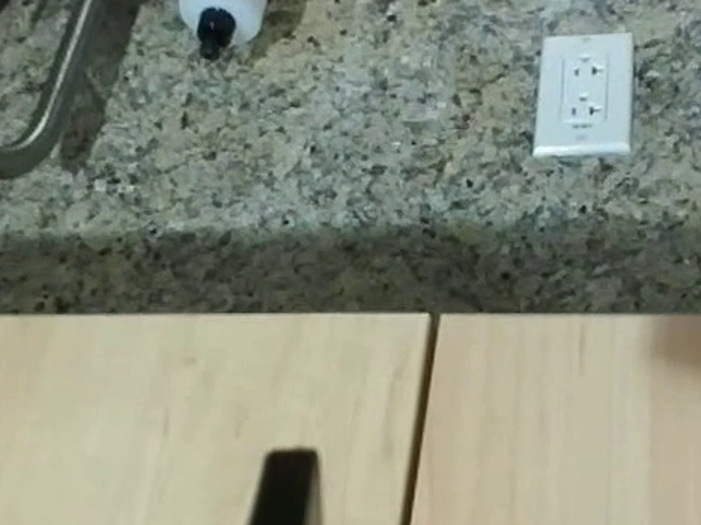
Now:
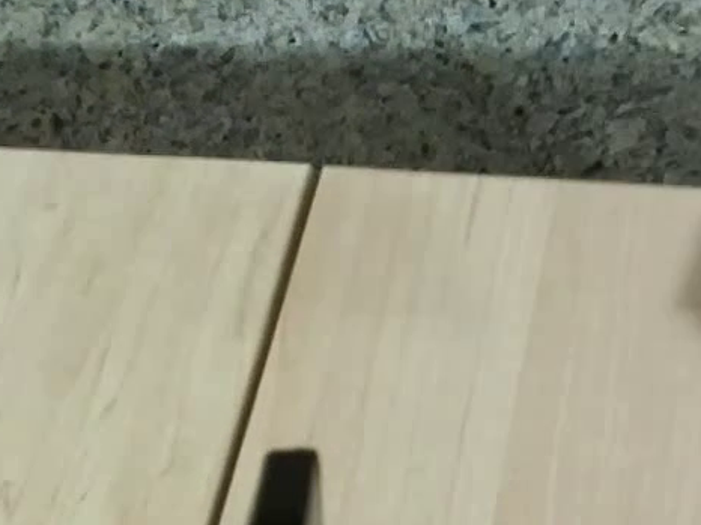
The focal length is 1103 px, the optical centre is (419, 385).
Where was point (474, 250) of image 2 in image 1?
[586, 377]
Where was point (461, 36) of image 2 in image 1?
[443, 213]
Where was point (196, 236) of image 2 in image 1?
[331, 380]
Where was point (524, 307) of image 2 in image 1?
[639, 421]
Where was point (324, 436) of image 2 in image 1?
out of view
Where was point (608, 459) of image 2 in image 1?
out of view
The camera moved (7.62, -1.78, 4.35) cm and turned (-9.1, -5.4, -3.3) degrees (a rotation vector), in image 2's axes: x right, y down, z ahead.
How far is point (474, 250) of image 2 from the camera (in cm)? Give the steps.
Same point in image 1: (586, 377)
Lens distortion: small
Corrected for the turn = (586, 377) rotated by (9.1, 5.4, 3.3) degrees = (703, 211)
Disparity in x = 703 − 474 = 229 px
Pixels from centre = 703 − 419 = 284 px
Depth = (focal length × move right − pixels from centre × move ahead) ÷ disparity = (1103 × 7.62 − 284 × 4.35) ÷ 229 = (8404.86 − 1235.4) ÷ 229 = 7169.46 ÷ 229 = 31.3 cm
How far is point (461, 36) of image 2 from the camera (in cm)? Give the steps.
Same point in image 1: (443, 213)
Lens distortion: small
Corrected for the turn = (443, 213) rotated by (9.1, 5.4, 3.3) degrees = (566, 30)
Disparity in x = 566 − 461 = 105 px
Pixels from centre = 566 − 419 = 147 px
Depth = (focal length × move right − pixels from centre × move ahead) ÷ disparity = (1103 × 7.62 − 147 × 4.35) ÷ 105 = (8404.86 − 639.45) ÷ 105 = 7765.41 ÷ 105 = 74.0 cm
